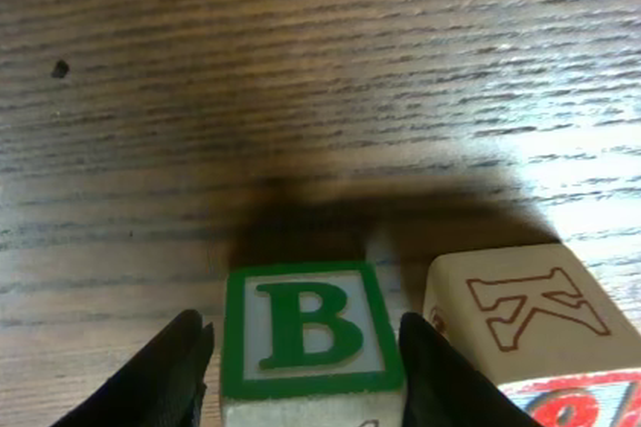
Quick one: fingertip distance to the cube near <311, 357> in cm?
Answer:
approx 1.6 cm
